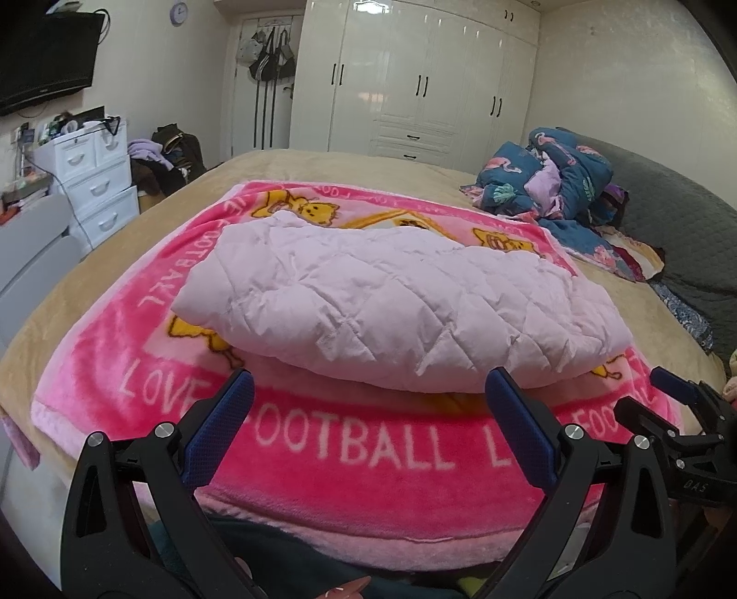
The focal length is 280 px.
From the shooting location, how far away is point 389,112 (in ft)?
7.639

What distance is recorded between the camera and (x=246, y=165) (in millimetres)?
1150

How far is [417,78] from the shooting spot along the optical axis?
2.110 metres

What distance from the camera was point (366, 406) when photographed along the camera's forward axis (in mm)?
282

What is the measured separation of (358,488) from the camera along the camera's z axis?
0.208 m

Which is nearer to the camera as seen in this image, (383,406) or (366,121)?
(383,406)

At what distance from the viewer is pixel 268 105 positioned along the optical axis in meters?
2.653

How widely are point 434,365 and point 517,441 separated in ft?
0.604

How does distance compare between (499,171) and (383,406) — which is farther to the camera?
(499,171)

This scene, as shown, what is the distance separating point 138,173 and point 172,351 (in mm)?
1576

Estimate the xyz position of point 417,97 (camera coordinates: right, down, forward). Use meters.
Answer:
(0.476, -1.885, 2.237)

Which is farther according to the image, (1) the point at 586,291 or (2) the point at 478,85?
(2) the point at 478,85

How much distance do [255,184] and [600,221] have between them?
166.6cm

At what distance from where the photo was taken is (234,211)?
2.049 feet

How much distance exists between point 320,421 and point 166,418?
0.165 m

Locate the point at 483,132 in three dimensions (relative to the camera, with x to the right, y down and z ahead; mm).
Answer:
(1206, -1682, 2434)

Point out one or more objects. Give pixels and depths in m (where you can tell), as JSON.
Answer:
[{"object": "pale pink quilted garment", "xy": [392, 300], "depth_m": 0.270}, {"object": "bright pink printed blanket", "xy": [350, 443], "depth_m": 0.245}, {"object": "tan cover", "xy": [350, 161]}]

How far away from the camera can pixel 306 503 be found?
0.613 feet
